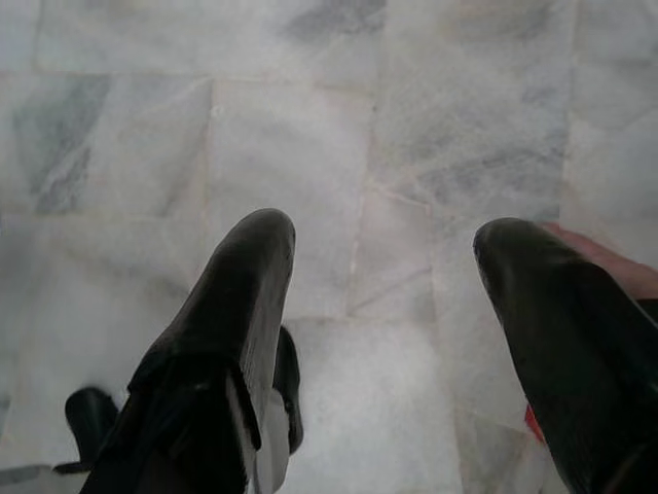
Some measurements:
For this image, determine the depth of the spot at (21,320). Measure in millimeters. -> 680 mm, roughly.
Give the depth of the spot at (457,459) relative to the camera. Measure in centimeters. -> 64.4 cm from the camera.
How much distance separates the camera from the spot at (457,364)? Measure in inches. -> Its depth is about 25.8 in.
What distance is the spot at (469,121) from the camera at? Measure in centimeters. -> 68.8 cm or so.
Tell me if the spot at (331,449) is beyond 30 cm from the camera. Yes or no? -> yes
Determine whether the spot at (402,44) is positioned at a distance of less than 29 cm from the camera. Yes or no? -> no
